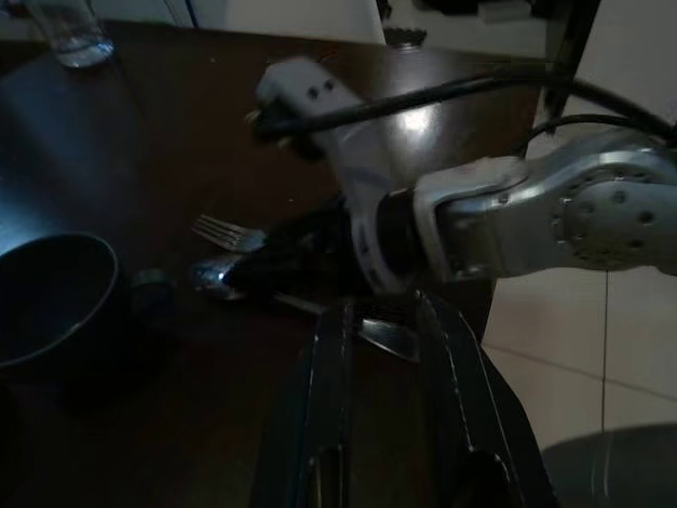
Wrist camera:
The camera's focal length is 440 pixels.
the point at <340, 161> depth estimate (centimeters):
21.4
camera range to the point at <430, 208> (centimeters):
21.0
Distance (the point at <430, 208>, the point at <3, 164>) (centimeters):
51.4
